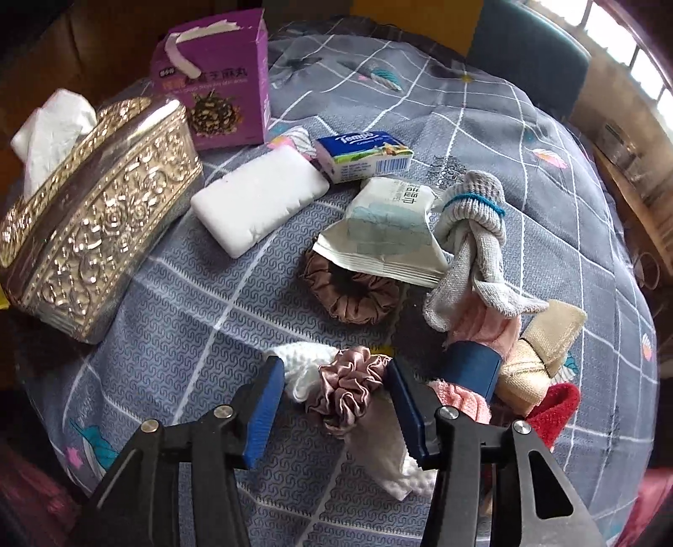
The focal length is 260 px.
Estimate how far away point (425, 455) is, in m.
0.062
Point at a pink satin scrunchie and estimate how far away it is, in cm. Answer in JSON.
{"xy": [345, 391], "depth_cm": 10.4}
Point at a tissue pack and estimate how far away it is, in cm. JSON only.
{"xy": [361, 157], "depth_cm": 18.7}
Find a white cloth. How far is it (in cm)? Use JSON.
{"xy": [390, 458], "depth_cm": 9.4}
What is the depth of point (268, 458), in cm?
12.5
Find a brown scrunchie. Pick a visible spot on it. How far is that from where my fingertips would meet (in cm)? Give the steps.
Where the fingertips would meet: pixel (336, 365), depth ≈ 12.9 cm
Brown scrunchie: pixel (353, 294), depth ≈ 16.3 cm
Forward = object depth − fingertip depth = 16.3 − 12.9 = 3.4 cm
Right of the fingertips ≈ 1.1 cm
Down from the fingertips ≈ -3.6 cm
Distance = √(forward² + right² + down²) = √(3.4² + 1.1² + (-3.6)²) = 5.1 cm
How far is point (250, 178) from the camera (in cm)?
17.2
